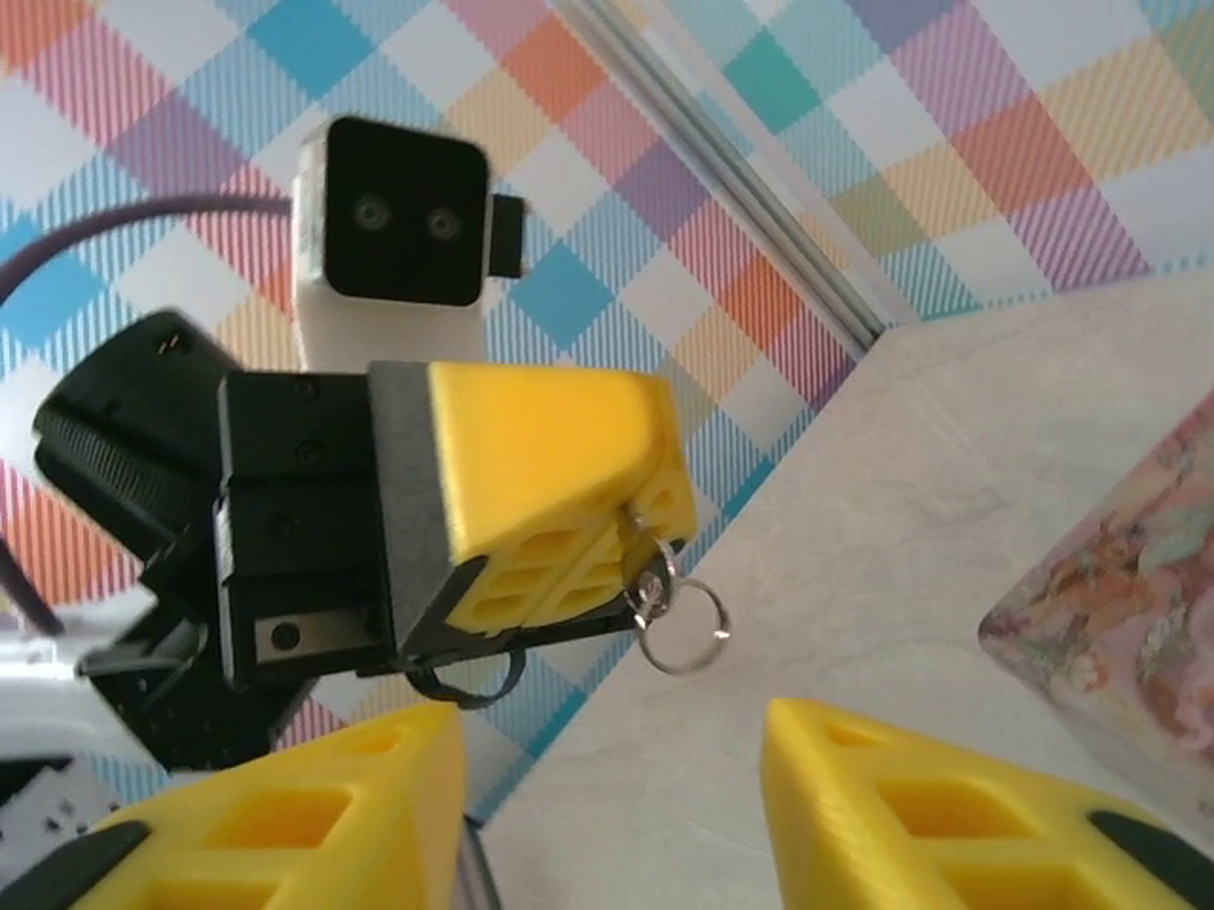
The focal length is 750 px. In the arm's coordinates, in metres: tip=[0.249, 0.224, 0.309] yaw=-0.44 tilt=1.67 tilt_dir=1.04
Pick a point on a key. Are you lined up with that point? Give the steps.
Key: at (649, 575)
Spot straight below the gripper: below the image
Offset right in the image ≈ 0.008 m
Offset up in the image ≈ 0.035 m
Image right, in the arm's axes = (cos(yaw), sin(yaw)) = (cos(-0.44), sin(-0.44)) = (0.905, -0.426)
Image up, in the arm's axes = (-sin(yaw), cos(yaw)) = (0.426, 0.905)
Move = offset right × image right + offset up × image up = 0.008 × (0.905, -0.426) + 0.035 × (0.426, 0.905) = (0.022, 0.028) m
New position = tip + move = (0.249, 0.224) + (0.022, 0.028) = (0.271, 0.252) m
Distance to move = √(0.022² + 0.028²) = 0.036 m
Lined up (within 0.02 m)? 0.036 ≥ 0.02, so no
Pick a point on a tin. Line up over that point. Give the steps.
Tin: at (1120, 598)
Spot straight below the gripper: below the image
Offset right in the image ≈ 0.097 m
Offset up in the image ≈ 0.189 m
Image right, in the arm's axes = (cos(yaw), sin(yaw)) = (cos(-0.44), sin(-0.44)) = (0.905, -0.426)
Image up, in the arm's axes = (-sin(yaw), cos(yaw)) = (0.426, 0.905)
Move = offset right × image right + offset up × image up = 0.097 × (0.905, -0.426) + 0.189 × (0.426, 0.905) = (0.168, 0.130) m
New position = tip + move = (0.249, 0.224) + (0.168, 0.130) = (0.417, 0.354) m
Distance to move = √(0.168² + 0.130²) = 0.212 m
Lined up before moving (within 0.02 m)? 0.212 ≥ 0.02, so no
